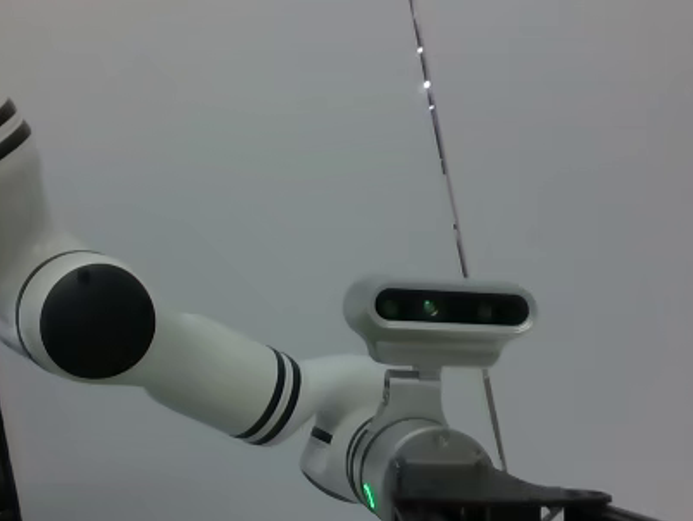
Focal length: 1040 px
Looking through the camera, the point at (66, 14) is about 852 millimetres away.
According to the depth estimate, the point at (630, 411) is 854 millimetres from the camera.
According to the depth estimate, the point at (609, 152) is 853 millimetres from the camera.
